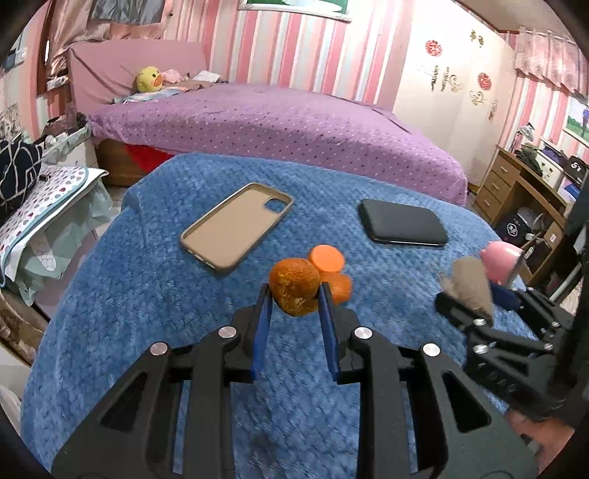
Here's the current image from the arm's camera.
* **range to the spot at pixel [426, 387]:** 49 mm.
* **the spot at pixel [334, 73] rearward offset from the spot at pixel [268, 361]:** 1989 mm.
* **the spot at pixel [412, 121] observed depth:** 1891 mm.
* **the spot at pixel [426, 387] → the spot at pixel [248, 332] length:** 65 mm.
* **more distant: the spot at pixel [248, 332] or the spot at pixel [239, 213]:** The spot at pixel [239, 213].
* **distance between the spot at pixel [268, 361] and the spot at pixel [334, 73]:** 2853 mm.
